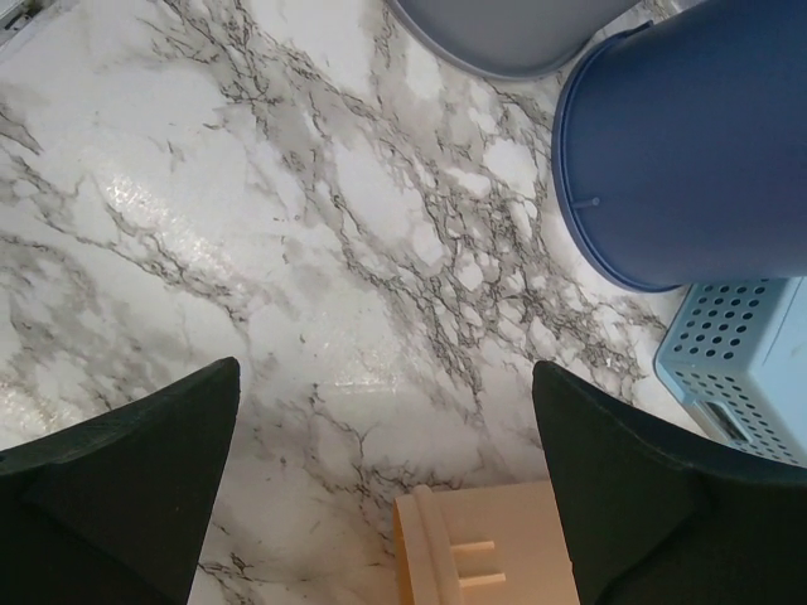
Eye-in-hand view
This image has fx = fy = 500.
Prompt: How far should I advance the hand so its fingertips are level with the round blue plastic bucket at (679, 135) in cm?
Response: 22.1 cm

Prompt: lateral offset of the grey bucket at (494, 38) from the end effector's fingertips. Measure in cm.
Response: right by 6.9 cm

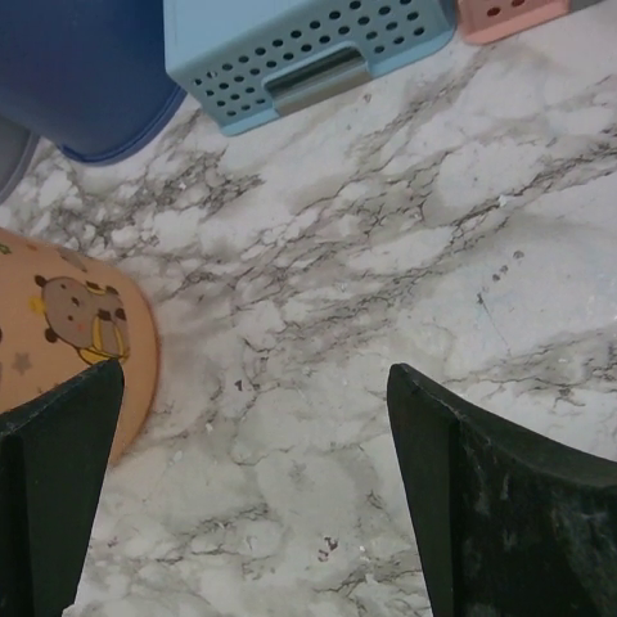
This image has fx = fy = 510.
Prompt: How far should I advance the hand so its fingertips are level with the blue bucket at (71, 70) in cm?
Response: 33.9 cm

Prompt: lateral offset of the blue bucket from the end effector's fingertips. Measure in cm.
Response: left by 15.8 cm

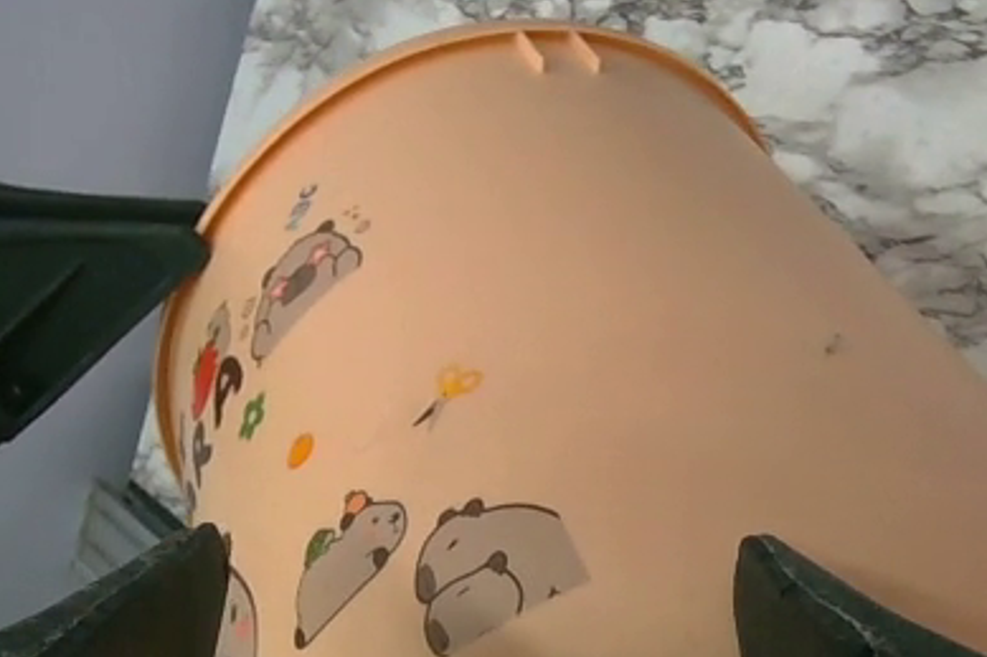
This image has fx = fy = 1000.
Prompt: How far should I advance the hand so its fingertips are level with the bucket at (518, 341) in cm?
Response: 6.0 cm

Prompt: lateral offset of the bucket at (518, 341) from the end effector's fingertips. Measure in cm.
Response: right by 0.7 cm

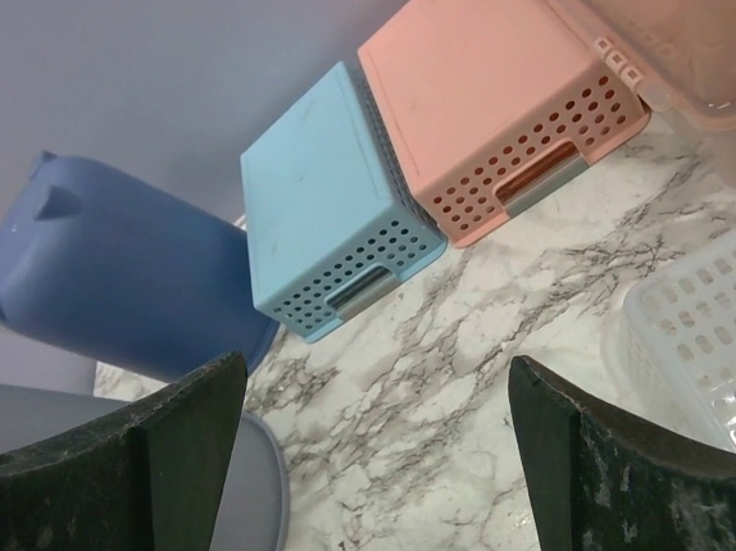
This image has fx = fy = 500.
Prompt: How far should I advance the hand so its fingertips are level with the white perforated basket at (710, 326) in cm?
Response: 7.1 cm

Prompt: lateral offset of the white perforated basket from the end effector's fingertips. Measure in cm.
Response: right by 16.5 cm

